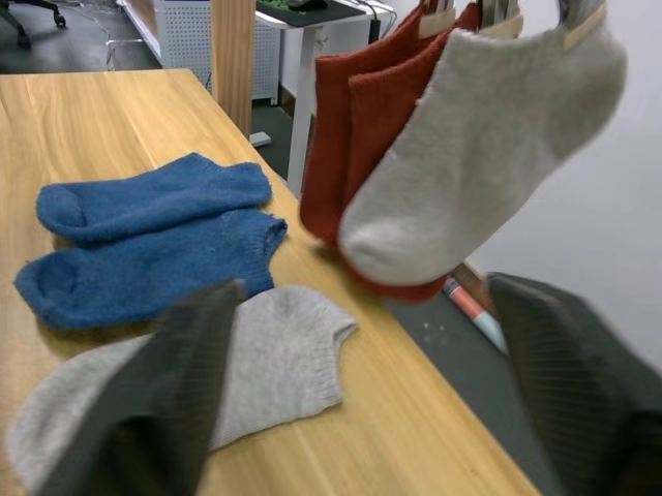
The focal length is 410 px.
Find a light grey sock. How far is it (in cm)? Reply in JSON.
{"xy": [509, 107], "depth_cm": 20.0}
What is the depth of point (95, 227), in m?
0.29
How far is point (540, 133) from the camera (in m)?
0.21
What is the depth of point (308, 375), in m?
0.26
